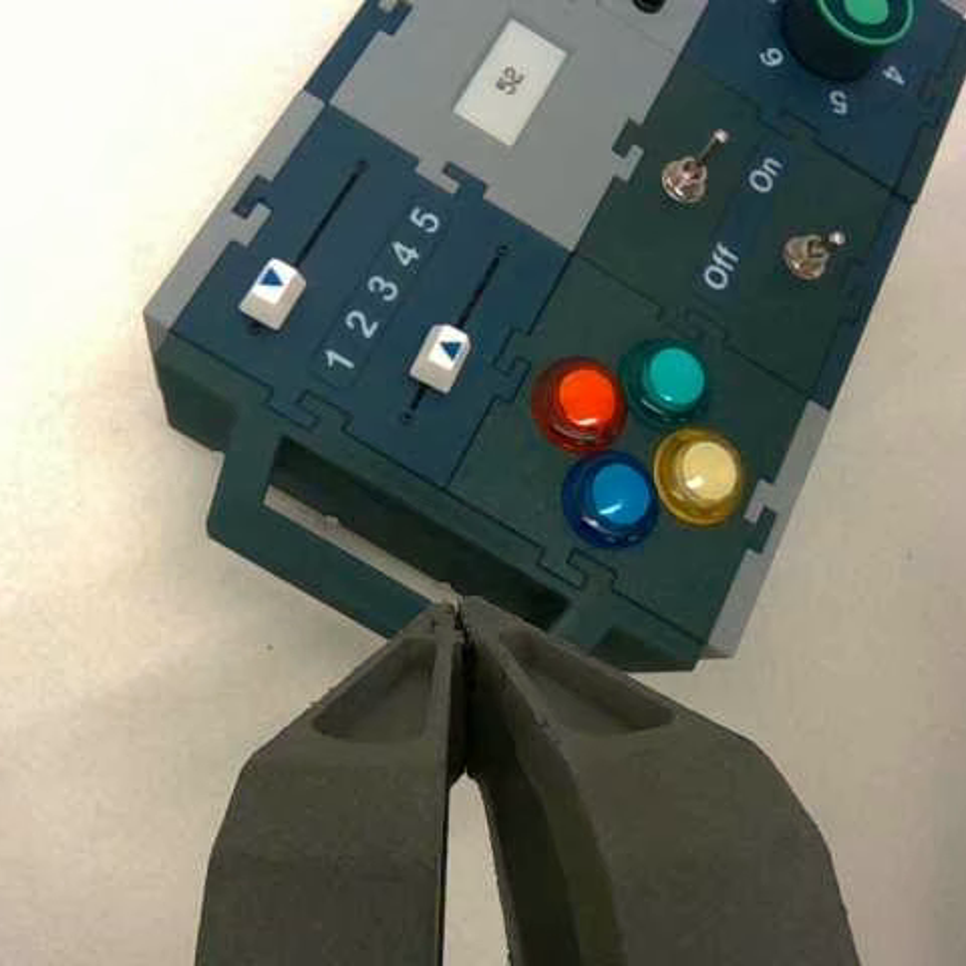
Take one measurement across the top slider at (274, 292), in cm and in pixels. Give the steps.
Actual span ≈ 2.0 cm
Edges: (257, 320), (292, 266)
Apparent span = sqrt((292 - 257)^2 + (320 - 266)^2) = 64 px
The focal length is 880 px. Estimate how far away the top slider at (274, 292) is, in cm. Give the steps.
Distance from the camera = focal length * actual span / apparent span = 880 * 2.0 / 64 = 27.5 cm
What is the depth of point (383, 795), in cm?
7.7
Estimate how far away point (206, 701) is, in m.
0.337
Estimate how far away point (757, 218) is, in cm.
32.5
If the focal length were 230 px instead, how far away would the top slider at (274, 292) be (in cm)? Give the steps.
Distance from the camera = focal length * actual span / apparent span = 230 * 2.0 / 64 = 7.2 cm
